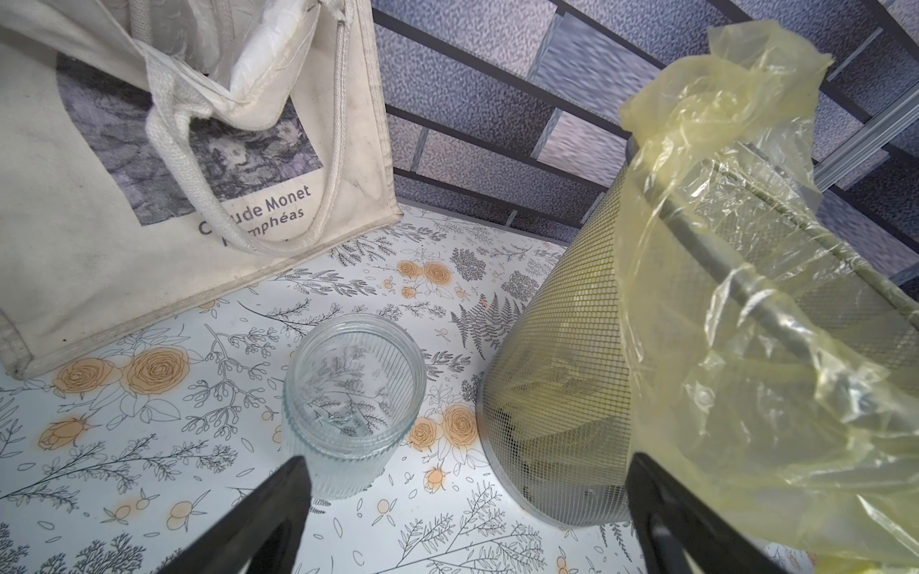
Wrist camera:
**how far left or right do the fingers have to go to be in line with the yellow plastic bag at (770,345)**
111 millimetres right, more or less.

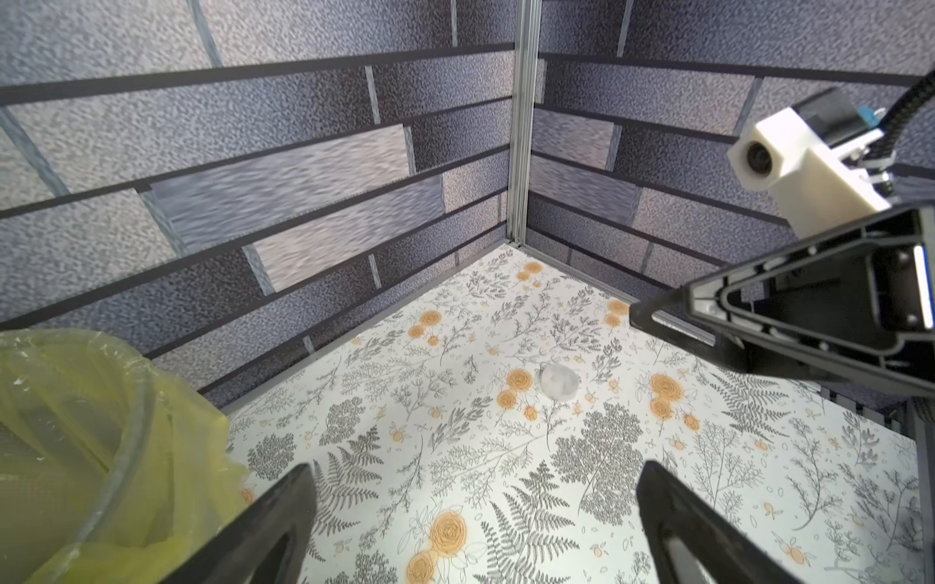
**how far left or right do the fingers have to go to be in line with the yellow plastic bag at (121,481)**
159 millimetres left, more or less.

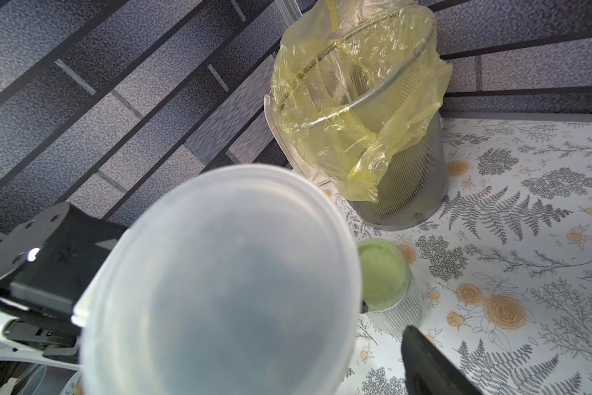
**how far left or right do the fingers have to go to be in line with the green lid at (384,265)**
97 millimetres right, more or less.

